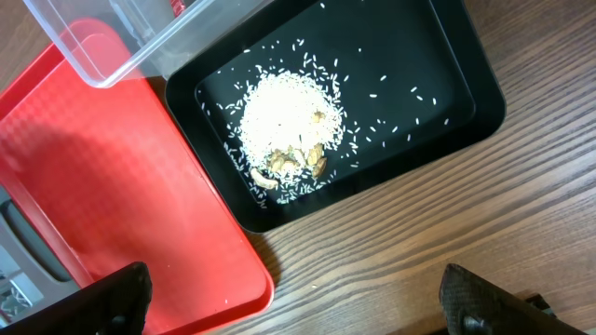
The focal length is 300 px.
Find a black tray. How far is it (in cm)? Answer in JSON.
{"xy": [414, 36], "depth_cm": 27.1}
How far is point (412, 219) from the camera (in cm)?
32.1
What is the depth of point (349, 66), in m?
0.290
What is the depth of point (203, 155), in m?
0.327
